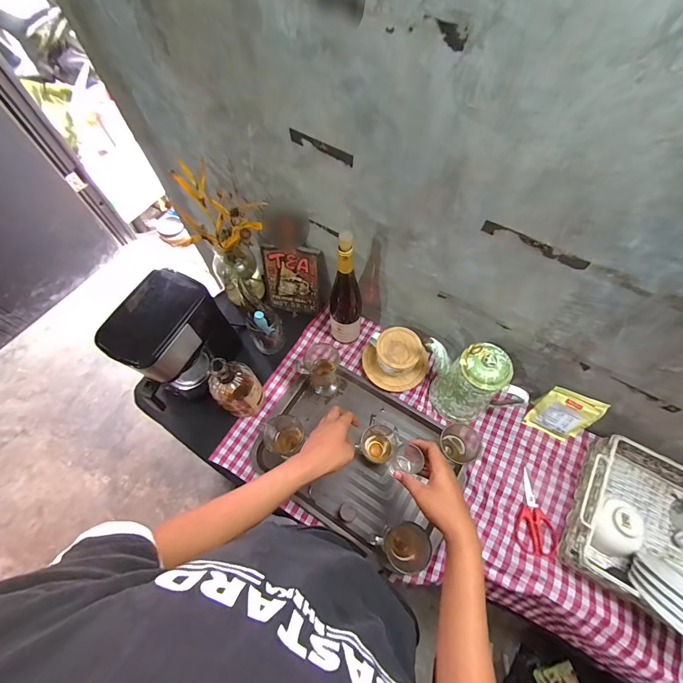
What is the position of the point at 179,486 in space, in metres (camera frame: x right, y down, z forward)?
(-0.608, 0.548, 1.291)

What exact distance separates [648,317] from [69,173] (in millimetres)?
1961

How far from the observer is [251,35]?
461 millimetres

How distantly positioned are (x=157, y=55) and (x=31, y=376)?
1.431 m

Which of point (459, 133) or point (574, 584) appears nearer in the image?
point (459, 133)

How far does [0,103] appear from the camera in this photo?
1239 millimetres

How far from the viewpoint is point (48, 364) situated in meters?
1.472

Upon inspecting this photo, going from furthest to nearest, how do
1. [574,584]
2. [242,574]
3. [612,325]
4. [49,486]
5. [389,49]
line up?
[49,486]
[574,584]
[612,325]
[389,49]
[242,574]

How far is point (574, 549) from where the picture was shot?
59.6 cm

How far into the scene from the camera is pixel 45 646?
0.183 meters

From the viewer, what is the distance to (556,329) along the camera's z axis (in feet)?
1.893

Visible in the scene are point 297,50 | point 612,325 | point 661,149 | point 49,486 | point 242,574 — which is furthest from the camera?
point 49,486

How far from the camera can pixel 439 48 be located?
1.182ft

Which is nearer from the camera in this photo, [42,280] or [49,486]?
[49,486]

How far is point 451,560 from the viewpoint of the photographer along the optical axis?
444mm

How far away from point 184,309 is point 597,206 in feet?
2.099

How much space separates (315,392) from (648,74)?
2.348ft

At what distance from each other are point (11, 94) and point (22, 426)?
125.1cm

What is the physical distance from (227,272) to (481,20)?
0.663 m

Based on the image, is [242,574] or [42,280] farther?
[42,280]

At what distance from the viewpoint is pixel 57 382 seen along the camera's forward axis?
4.638 feet

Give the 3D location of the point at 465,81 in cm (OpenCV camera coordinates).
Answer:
(13.4, -28.2, 37.1)

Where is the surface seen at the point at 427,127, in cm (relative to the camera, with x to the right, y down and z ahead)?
(10.8, -26.9, 43.1)
